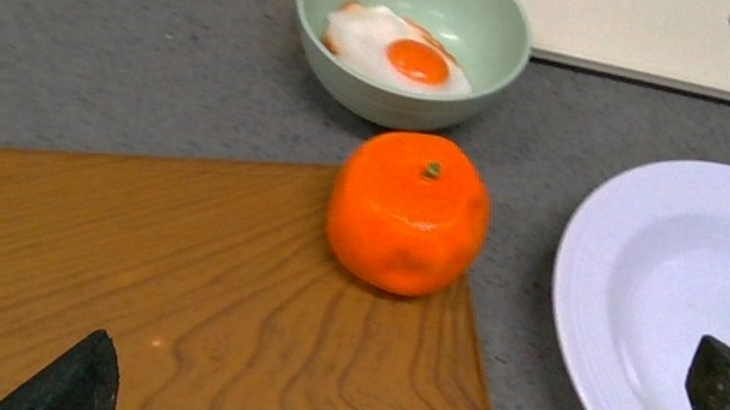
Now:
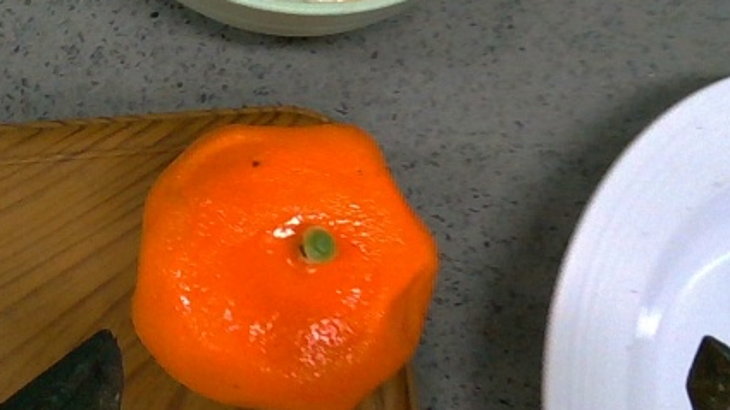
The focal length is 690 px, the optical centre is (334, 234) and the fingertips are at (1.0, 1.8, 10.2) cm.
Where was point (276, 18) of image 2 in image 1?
[401, 102]
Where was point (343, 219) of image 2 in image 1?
[445, 165]
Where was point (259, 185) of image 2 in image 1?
[404, 149]
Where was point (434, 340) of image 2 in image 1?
[487, 302]
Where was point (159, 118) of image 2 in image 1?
[328, 165]
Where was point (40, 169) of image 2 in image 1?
[268, 178]
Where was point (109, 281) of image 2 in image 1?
[301, 235]
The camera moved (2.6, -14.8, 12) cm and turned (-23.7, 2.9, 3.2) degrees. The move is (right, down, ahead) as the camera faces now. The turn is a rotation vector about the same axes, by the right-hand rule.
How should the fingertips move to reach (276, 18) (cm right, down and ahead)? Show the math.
Match in image 1: (401, 102)
Lens distortion: small
Corrected for the turn = (401, 102) rotated by (23.7, -2.9, -3.2) degrees = (357, -243)
Disparity in y = -243 - 18 = -261 px
Pixels from centre = -243 - 234 = -477 px
Depth = (focal length * move down - pixels from centre * move ahead) / disparity = (690 * (-14.8) - (-477) * 12) / (-261) = (-10212 - (-5724)) / (-261) = -4488 / (-261) = 17.2 cm
Right of the camera = (x - centre x) * depth / focal length = (276 - 334) * 17.2 / 690 = -1.4 cm
Down from the camera = (y - centre y) * depth / focal length = (18 - 234) * 17.2 / 690 = -5.4 cm
From the fingertips = (right, down, depth) - fingertips = (-1.4, -5.4, 17.2) - (1.0, 1.8, 10.2) = (-2.4, -7.2, 7.0) cm
Between the fingers? no
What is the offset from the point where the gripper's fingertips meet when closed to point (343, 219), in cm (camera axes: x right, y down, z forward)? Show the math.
Match in image 1: (445, 165)
Lens distortion: small
Corrected for the turn = (445, 165) rotated by (23.7, -2.9, -3.2) degrees = (409, -159)
Disparity in y = -159 - 219 = -378 px
Pixels from centre = -159 - 234 = -393 px
Depth = (focal length * move down - pixels from centre * move ahead) / disparity = (690 * (-14.8) - (-393) * 12) / (-378) = (-10212 - (-4716)) / (-378) = -5496 / (-378) = 14.5 cm
Right of the camera = (x - centre x) * depth / focal length = (343 - 334) * 14.5 / 690 = 0.2 cm
Down from the camera = (y - centre y) * depth / focal length = (219 - 234) * 14.5 / 690 = -0.3 cm
From the fingertips = (right, down, depth) - fingertips = (0.2, -0.3, 14.5) - (1.0, 1.8, 10.2) = (-0.8, -2.1, 4.3) cm
Between the fingers? no
